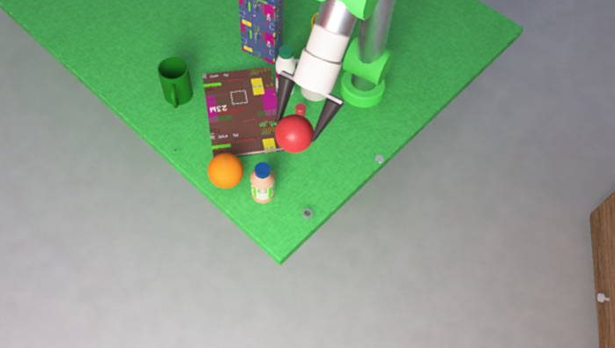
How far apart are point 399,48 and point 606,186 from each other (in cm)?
106.1

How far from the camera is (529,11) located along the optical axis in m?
2.360

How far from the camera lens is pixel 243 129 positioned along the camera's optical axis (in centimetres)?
118.3

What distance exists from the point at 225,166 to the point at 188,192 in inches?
30.34

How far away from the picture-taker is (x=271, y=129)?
118.6 centimetres

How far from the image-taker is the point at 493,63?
2.183 metres

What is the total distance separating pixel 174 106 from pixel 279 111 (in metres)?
0.355

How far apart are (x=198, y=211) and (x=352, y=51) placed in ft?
2.791

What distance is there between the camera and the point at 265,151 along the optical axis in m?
1.167

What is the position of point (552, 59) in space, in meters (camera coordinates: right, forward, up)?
(1.015, 2.215, 0.476)

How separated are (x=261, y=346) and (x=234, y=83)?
2.521 ft

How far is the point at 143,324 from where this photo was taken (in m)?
1.562

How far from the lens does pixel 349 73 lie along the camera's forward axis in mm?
1254

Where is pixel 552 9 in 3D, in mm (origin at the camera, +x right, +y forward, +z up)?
(1093, 2378, 735)

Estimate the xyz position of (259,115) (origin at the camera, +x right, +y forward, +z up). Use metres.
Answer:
(-0.108, 1.204, 0.130)

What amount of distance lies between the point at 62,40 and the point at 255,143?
0.558m

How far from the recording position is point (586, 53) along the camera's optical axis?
2245 millimetres

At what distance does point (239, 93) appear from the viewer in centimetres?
123.4
